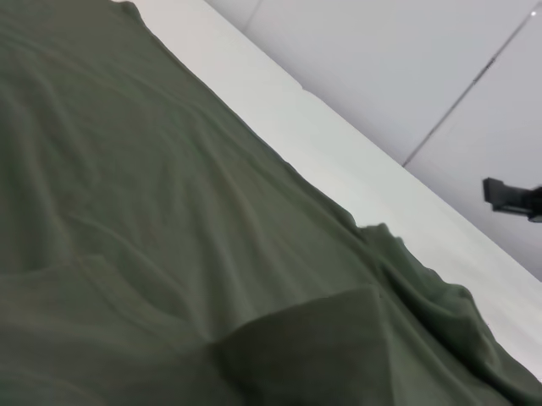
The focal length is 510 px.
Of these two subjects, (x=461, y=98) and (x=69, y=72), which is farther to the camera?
(x=461, y=98)

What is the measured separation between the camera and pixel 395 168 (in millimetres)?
791

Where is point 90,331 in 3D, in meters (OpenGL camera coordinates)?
(-0.078, -0.056, -0.232)

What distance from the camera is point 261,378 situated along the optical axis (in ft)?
0.831

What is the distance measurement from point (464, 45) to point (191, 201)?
2.004 feet

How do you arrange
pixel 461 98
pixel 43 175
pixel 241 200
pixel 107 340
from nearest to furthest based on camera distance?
pixel 107 340 < pixel 43 175 < pixel 241 200 < pixel 461 98

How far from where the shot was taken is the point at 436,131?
0.838m

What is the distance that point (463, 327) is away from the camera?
1.340ft

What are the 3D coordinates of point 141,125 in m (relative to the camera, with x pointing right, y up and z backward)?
(-0.101, 0.067, -0.425)

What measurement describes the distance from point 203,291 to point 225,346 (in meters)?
0.044

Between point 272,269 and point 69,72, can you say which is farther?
point 69,72

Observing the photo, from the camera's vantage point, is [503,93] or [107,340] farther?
[503,93]

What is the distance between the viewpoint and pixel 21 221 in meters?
0.265

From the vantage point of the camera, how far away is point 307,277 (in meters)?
0.379

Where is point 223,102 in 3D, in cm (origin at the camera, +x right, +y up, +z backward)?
(-4.6, 11.6, -57.2)

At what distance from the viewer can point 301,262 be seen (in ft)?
1.285

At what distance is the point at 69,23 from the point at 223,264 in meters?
0.322

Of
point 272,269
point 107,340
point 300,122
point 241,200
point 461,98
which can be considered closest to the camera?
point 107,340

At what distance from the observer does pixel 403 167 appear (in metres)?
0.815

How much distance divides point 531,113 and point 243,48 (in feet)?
1.487

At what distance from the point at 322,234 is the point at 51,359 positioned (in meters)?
0.278

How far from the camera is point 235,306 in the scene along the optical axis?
1.000 feet
